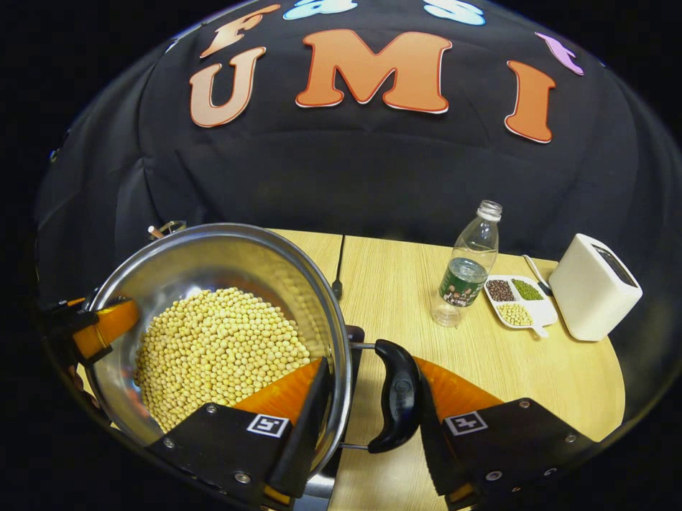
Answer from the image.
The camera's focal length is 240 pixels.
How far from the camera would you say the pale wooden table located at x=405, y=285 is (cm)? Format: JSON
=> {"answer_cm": 46.2}
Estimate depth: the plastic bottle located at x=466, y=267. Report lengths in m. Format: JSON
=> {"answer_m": 0.290}
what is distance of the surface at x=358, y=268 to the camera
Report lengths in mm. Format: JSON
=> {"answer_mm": 511}
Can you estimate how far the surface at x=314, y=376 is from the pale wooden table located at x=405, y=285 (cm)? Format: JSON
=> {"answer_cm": 38.2}
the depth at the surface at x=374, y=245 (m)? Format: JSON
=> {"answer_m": 0.603}
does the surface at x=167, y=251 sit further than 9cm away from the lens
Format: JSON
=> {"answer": true}
